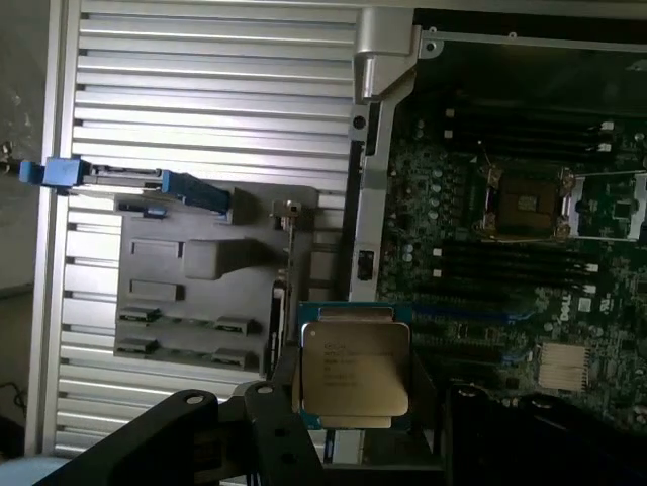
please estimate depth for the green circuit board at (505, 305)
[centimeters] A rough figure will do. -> 40 cm
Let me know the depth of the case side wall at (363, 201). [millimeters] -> 259 mm
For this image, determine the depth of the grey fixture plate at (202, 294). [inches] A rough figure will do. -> 17 in
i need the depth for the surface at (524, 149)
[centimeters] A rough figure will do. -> 39 cm
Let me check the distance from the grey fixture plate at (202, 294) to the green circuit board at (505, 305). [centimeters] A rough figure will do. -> 32 cm
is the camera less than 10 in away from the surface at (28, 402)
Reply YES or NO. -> NO
